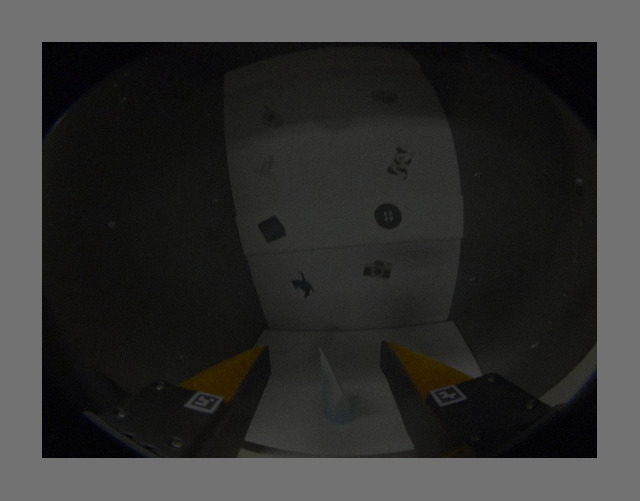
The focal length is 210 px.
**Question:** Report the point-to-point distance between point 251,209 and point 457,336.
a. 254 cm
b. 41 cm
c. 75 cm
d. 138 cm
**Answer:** b

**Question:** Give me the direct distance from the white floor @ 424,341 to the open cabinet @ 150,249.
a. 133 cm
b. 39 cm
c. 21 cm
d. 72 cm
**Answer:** b

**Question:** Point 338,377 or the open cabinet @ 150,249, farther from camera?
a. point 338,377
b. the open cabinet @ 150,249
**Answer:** a

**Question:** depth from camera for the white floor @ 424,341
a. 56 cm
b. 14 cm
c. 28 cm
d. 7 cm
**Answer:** c

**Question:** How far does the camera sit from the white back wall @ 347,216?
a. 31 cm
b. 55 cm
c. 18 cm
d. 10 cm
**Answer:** a

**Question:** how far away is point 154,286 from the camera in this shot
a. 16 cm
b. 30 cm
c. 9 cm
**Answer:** a

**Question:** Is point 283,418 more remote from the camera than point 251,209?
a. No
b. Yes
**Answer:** a

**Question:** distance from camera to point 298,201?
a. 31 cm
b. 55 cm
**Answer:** a

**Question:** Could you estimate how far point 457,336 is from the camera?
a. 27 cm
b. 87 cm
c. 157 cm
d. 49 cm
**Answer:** a

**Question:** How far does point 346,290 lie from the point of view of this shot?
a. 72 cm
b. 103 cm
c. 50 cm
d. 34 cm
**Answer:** d

